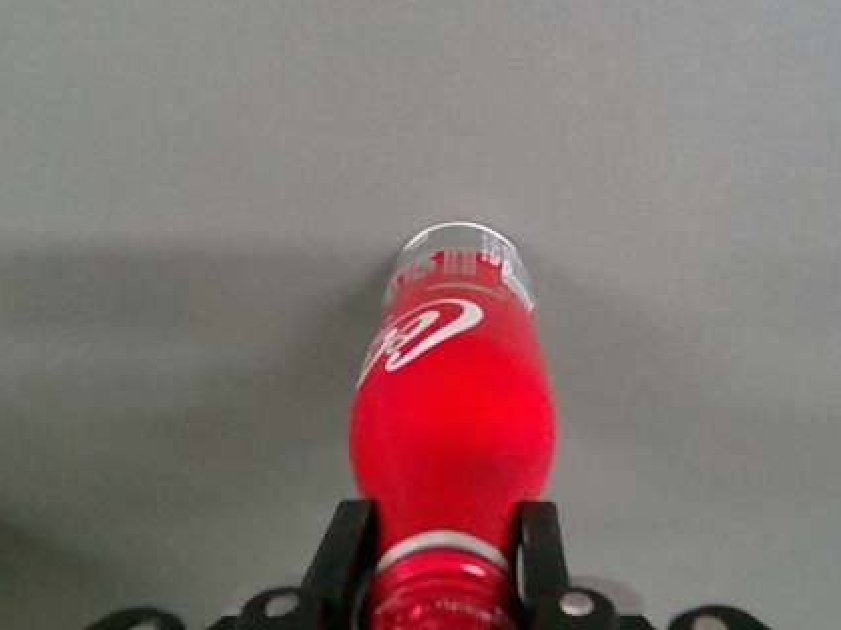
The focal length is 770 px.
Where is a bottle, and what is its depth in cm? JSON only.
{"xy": [451, 427], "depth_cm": 15.5}
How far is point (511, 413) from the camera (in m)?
0.162
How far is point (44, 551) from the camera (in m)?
0.318
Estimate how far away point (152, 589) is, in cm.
32.7
